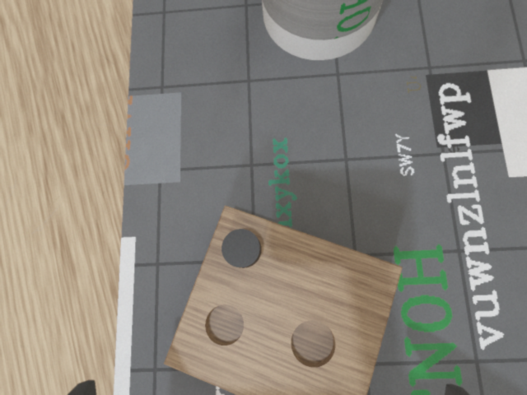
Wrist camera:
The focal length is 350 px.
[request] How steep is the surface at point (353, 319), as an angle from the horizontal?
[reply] about 0°
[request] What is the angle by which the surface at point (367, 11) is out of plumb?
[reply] about 0°
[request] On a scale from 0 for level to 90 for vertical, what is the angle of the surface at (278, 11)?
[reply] about 90°
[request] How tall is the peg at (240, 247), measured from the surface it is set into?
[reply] about 1 centimetre
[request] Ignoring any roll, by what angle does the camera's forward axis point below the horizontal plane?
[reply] about 77°
